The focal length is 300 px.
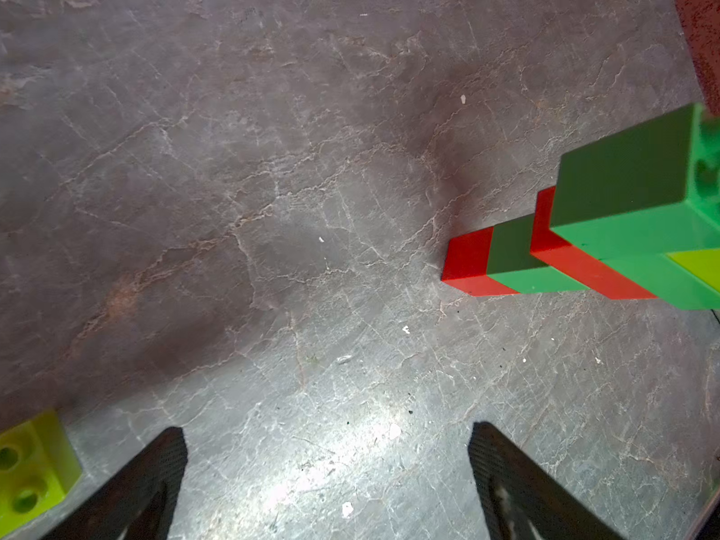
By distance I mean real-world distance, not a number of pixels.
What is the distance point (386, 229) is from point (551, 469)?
22.1cm

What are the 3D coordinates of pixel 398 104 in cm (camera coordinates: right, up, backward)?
(2.7, 11.3, -22.5)

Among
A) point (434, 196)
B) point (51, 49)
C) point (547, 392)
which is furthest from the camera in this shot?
point (547, 392)

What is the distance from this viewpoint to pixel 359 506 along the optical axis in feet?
0.586

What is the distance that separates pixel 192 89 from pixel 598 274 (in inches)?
8.77

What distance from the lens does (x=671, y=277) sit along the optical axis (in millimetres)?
134

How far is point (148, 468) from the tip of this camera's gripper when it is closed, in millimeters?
49

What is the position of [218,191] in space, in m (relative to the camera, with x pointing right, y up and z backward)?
(-0.079, 0.040, -0.160)

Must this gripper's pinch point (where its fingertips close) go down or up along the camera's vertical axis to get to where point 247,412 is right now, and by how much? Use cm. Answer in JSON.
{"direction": "down", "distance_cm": 2.1}

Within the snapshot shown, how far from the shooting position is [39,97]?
0.127 m

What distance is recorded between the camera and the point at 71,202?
0.422 ft

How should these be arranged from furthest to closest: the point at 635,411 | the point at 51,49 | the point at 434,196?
1. the point at 635,411
2. the point at 434,196
3. the point at 51,49

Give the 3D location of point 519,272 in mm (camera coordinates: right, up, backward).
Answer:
(85, -1, -175)

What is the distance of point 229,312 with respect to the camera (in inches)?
6.15

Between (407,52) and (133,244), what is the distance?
22.7 centimetres

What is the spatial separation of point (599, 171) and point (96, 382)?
224mm

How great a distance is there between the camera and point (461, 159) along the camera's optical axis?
248 mm

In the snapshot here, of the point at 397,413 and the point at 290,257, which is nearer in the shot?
the point at 290,257

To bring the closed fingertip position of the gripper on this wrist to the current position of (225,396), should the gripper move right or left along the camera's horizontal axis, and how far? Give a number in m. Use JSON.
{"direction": "left", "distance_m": 0.060}

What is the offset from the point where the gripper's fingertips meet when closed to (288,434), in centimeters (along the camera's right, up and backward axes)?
(-3.0, -3.5, -6.9)

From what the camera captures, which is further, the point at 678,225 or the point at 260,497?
the point at 260,497

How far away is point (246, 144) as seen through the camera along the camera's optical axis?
17.0cm

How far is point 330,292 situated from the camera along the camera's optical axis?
18.5 centimetres

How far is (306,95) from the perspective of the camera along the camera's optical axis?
0.627 ft

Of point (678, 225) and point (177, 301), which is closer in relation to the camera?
point (678, 225)

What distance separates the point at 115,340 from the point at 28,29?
14.5cm

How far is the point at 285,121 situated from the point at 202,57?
0.181 ft
